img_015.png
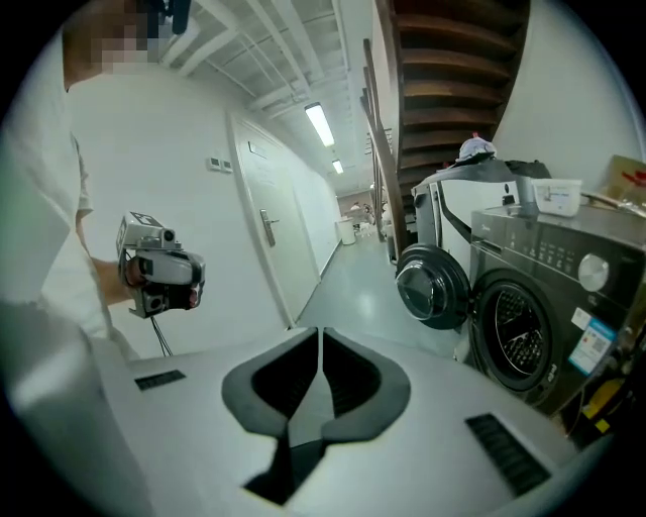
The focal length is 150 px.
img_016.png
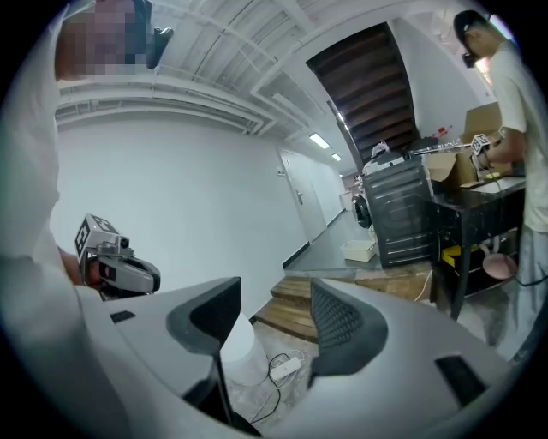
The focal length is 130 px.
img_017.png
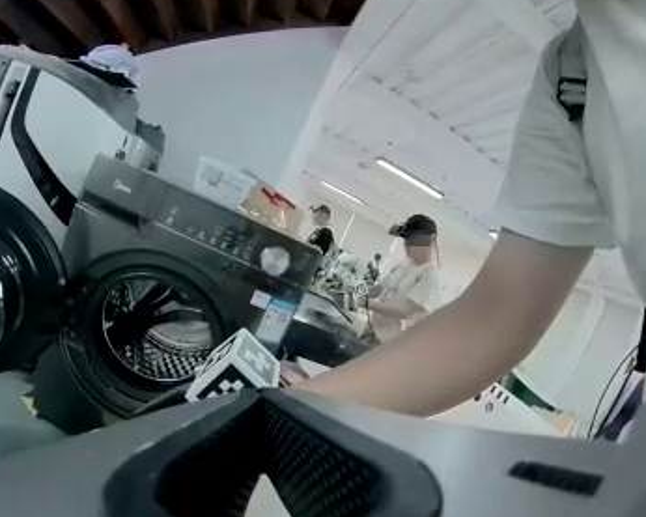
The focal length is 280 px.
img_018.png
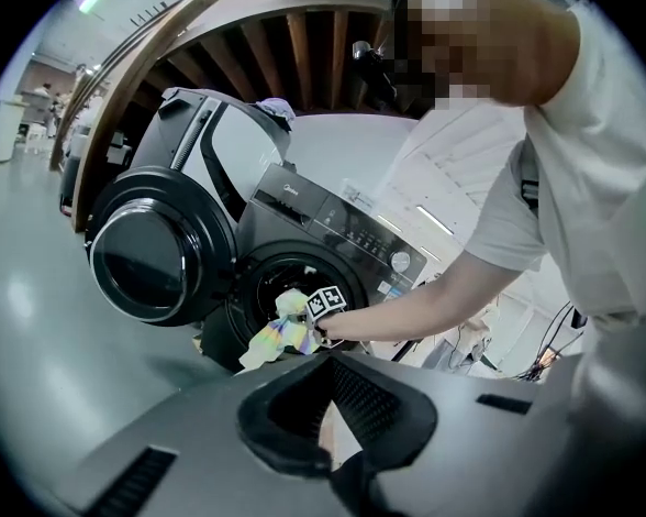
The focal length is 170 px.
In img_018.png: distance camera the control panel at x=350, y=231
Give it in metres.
0.473
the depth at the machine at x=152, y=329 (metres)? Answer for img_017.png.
0.981
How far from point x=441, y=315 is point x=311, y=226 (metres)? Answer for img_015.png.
2.110
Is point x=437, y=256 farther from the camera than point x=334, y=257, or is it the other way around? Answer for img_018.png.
point x=437, y=256
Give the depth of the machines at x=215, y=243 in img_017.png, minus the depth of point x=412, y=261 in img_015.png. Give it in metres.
-0.163
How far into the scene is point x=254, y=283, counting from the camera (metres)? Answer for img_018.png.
0.530
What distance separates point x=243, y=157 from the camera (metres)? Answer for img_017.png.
1.907
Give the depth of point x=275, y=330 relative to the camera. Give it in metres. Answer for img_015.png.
1.147
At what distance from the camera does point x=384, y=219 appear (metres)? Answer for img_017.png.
6.164
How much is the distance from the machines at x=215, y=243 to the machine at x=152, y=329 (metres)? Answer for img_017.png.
0.682
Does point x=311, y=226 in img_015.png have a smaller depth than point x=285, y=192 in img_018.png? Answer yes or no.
no
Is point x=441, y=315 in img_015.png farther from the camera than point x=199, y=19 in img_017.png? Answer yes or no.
no
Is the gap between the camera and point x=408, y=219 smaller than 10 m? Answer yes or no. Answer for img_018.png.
yes
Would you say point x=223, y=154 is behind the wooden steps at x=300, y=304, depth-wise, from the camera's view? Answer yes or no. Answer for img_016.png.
yes
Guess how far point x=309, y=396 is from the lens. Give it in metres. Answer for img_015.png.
0.721
